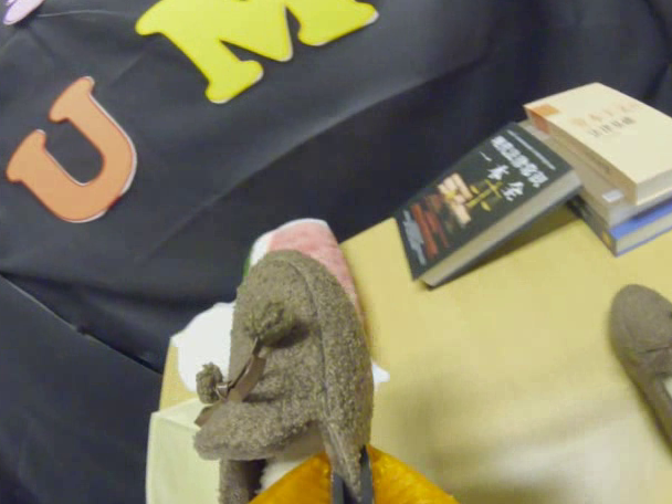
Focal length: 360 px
The depth of the table located at x=532, y=418 is 28.1 cm.
By my estimate, the dark book located at x=482, y=202 is 44.4 cm from the camera.
Measured from the camera, point x=525, y=79 is 58.4 cm away.
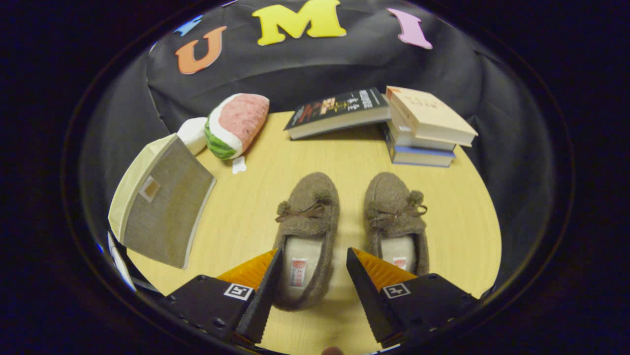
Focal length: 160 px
The depth of point x=361, y=154 is 35.8 cm.
By my estimate, point x=263, y=150 is 39.9 cm from the camera.
Measured from the camera, the desk located at x=340, y=162 is 34.1 cm away.
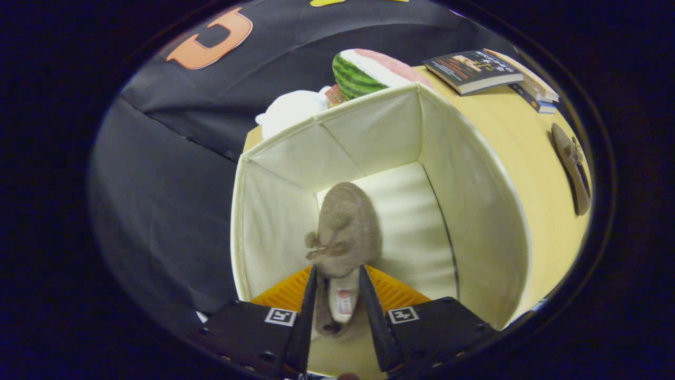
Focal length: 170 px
The depth of the watermelon-slice plush located at x=369, y=72 is 18.3 cm.
By my estimate, the white plush located at x=289, y=111 is 25.2 cm from the camera.
Measured from the camera, point x=417, y=271 is 17.6 cm away.
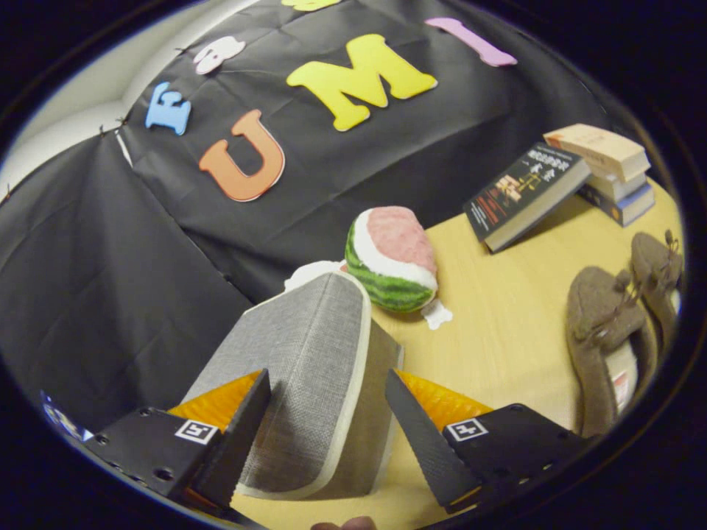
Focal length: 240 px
The depth of the watermelon-slice plush located at x=392, y=258 is 34.0 cm.
By my estimate, point x=230, y=404 is 8.5 cm from the camera.
Measured from the camera, the dark book located at x=523, y=196 is 31.4 cm away.
